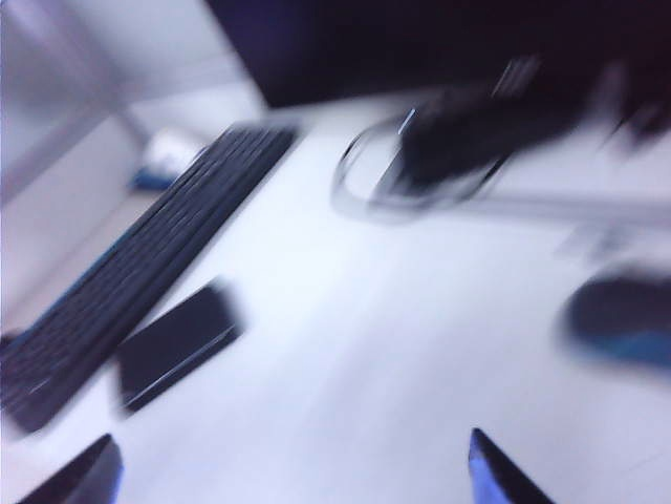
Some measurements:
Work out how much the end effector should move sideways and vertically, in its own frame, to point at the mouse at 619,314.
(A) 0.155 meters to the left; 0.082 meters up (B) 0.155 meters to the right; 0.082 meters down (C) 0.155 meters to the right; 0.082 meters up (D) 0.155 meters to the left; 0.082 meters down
B
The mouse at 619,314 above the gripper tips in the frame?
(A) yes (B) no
A
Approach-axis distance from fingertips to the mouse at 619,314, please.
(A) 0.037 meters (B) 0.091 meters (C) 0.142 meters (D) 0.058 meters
C
